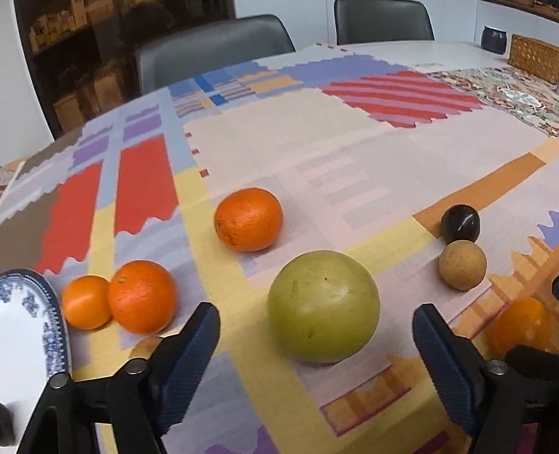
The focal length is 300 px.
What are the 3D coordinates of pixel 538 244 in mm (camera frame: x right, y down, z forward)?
(176, 12, 147)

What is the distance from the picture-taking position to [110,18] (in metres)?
0.791

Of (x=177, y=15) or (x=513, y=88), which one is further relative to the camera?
(x=177, y=15)

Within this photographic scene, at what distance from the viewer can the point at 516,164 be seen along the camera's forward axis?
0.697ft

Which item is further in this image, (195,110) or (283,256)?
(195,110)

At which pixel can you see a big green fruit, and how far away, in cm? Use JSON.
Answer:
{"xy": [323, 306], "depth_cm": 10.5}

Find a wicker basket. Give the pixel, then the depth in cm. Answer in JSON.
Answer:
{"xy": [540, 57], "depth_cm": 43.0}

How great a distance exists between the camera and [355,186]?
8.41 inches

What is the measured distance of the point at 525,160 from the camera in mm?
216

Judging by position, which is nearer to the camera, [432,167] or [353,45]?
[432,167]

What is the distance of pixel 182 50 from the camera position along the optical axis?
547mm

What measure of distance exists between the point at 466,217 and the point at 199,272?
0.162 m

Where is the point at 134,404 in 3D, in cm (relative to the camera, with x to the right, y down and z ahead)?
(-3.7, 4.3, 5.8)

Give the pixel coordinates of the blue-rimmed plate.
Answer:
[4,350]

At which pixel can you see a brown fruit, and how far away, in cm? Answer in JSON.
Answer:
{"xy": [463, 265], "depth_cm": 12.7}

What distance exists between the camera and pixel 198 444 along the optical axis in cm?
10.4

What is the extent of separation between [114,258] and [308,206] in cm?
14.7

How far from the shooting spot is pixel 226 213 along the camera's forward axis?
0.164 metres

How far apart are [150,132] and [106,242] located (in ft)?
0.656

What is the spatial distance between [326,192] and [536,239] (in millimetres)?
160

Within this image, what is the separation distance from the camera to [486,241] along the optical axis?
15.8 centimetres
